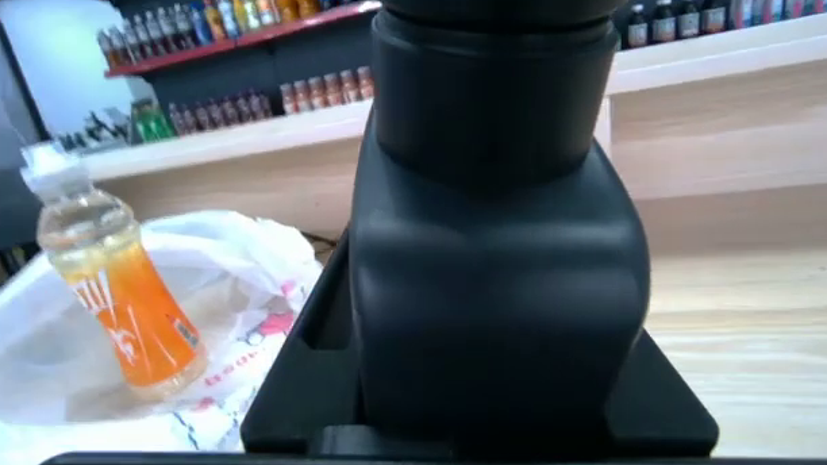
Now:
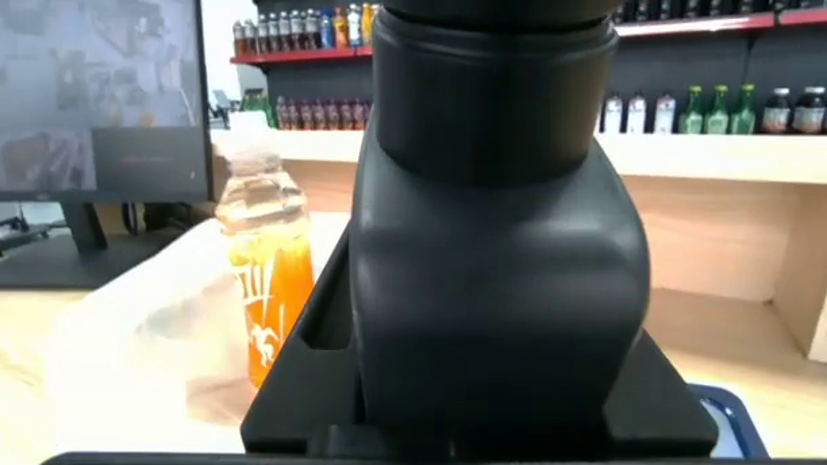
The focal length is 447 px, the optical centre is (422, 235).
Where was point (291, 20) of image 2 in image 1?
[159, 21]
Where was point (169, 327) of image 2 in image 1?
[29, 353]
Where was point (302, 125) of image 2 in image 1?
[200, 128]
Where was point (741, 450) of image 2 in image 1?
hidden
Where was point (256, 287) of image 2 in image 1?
[97, 298]
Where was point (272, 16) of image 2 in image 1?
[138, 20]
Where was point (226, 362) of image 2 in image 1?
[104, 371]
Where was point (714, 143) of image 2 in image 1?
hidden
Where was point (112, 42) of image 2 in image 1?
out of view
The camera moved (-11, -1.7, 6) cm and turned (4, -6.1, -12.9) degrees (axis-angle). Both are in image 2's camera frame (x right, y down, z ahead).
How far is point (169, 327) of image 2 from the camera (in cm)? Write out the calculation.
Same point in image 1: (29, 353)
Lens distortion: small
Corrected for the turn = (29, 353) rotated by (-4, 6.1, 12.9) degrees = (84, 295)
Shift in x = 84 - 169 = -85 px
Pixels from centre = 84 - 422 = -338 px
Depth = (focal length * move right - pixels from centre * move ahead) / shift = (447 * (-11) - (-338) * 6) / (-85) = (-4917 - (-2028)) / (-85) = -2889 / (-85) = 34.0 cm
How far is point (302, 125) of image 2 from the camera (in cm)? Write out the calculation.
Same point in image 1: (200, 128)
Lens distortion: small
Corrected for the turn = (200, 128) rotated by (-4, 6.1, 12.9) degrees = (283, 125)
Shift in x = 283 - 302 = -19 px
Pixels from centre = 283 - 422 = -139 px
Depth = (focal length * move right - pixels from centre * move ahead) / shift = (447 * (-11) - (-139) * 6) / (-19) = (-4917 - (-834)) / (-19) = -4083 / (-19) = 214.9 cm
